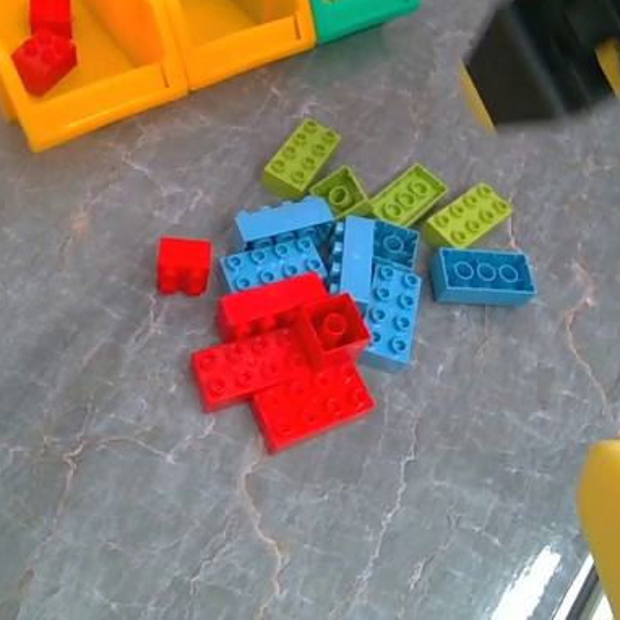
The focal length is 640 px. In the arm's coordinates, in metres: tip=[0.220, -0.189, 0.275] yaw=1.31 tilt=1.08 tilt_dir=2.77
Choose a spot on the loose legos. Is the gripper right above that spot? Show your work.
Loose legos: at (318, 312)
Spot straight below the gripper: (178, 616)
Offset right in the picture ≈ 0.067 m
Offset up in the picture ≈ 0.153 m
Picture right, in the arm's axes = (cos(yaw), sin(yaw)) = (cos(1.31), sin(1.31)) = (0.258, 0.966)
Picture up, in the arm's axes = (-sin(yaw), cos(yaw)) = (-0.966, 0.258)
Move = offset right × picture right + offset up × picture up = 0.067 × (0.258, 0.966) + 0.153 × (-0.966, 0.258) = (-0.131, 0.104) m
New position = tip + move = (0.220, -0.189) + (-0.131, 0.104) = (0.089, -0.085) m
Distance to move = √((-0.131)² + 0.104²) = 0.167 m
Lined up (within 0.02 m)? 0.167 ≥ 0.02, so no
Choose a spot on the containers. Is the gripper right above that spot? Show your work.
Containers: at (184, 68)
Spot straight below the gripper: (178, 616)
Offset right in the picture ≈ -0.027 m
Offset up in the picture ≈ 0.337 m
Picture right, in the arm's axes = (cos(yaw), sin(yaw)) = (cos(1.31), sin(1.31)) = (0.258, 0.966)
Picture up, in the arm's axes = (-sin(yaw), cos(yaw)) = (-0.966, 0.258)
Move = offset right × picture right + offset up × picture up = -0.027 × (0.258, 0.966) + 0.337 × (-0.966, 0.258) = (-0.333, 0.061) m
New position = tip + move = (0.220, -0.189) + (-0.333, 0.061) = (-0.113, -0.128) m
Distance to move = √((-0.333)² + 0.061²) = 0.339 m
Lined up (within 0.02 m)? 0.339 ≥ 0.02, so no
